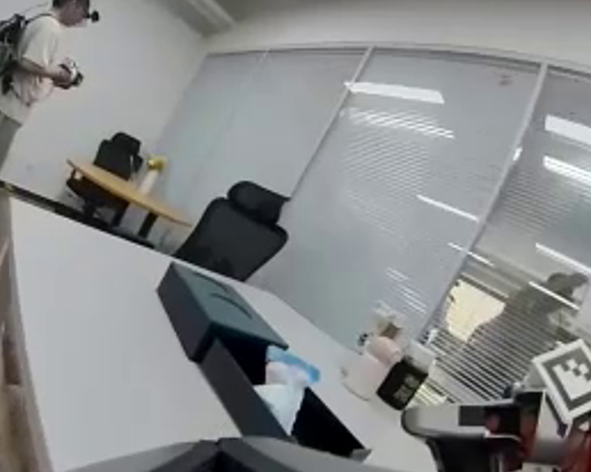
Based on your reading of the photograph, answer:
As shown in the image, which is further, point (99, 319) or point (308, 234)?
point (308, 234)

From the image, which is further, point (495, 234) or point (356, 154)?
point (356, 154)

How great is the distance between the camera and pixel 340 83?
2420mm

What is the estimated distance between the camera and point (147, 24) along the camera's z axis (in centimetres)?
319.4

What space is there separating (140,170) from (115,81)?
999 millimetres

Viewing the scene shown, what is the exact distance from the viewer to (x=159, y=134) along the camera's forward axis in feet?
12.029

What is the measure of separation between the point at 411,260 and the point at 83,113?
3.262 meters

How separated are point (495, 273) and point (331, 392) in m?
1.166

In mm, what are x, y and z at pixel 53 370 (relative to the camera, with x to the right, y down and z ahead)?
(-208, 119, 239)

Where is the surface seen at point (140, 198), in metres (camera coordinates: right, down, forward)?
(-0.977, -0.261, 2.061)

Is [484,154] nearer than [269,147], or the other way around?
[484,154]

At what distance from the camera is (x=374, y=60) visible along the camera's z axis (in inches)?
91.10

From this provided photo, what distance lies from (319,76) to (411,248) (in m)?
1.545

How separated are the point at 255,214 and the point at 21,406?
4.234ft

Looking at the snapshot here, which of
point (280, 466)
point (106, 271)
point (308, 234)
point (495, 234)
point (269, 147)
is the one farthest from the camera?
point (269, 147)

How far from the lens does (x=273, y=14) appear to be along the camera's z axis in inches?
127.96

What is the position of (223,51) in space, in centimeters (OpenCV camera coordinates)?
(-70.1, -202.7, 351.7)

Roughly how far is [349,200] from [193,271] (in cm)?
150.4

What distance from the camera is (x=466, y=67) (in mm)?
1923

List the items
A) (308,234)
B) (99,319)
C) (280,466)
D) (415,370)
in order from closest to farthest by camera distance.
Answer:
(280,466), (99,319), (415,370), (308,234)

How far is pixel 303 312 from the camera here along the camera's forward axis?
1904 mm

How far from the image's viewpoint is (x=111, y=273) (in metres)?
0.547

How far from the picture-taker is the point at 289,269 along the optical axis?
2061mm
